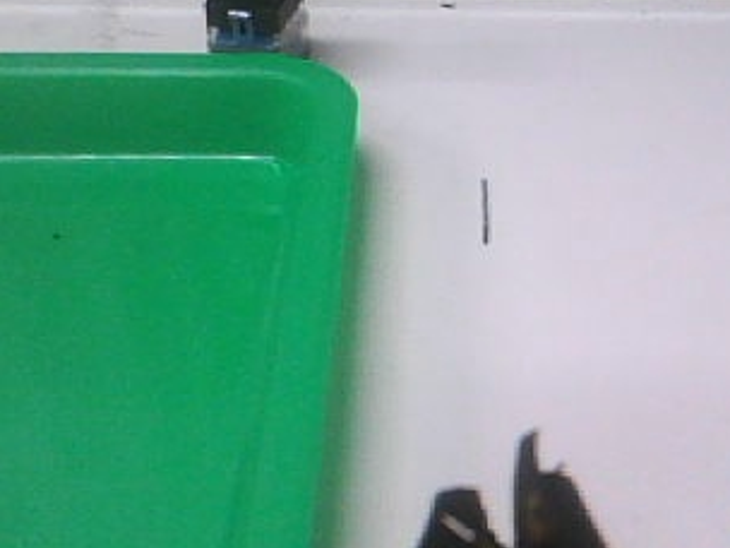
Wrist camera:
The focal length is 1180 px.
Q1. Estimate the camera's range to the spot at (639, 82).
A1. approx. 457mm

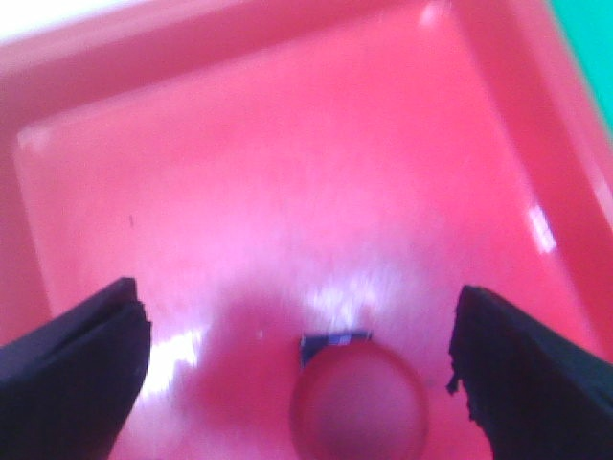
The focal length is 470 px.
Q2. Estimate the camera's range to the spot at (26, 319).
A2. approx. 191mm

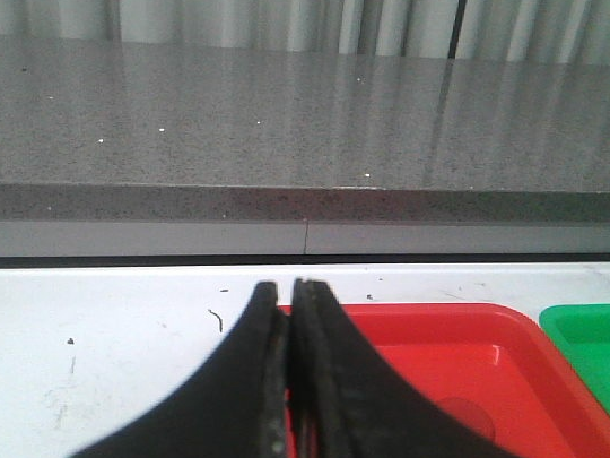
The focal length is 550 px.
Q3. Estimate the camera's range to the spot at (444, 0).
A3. approx. 1137mm

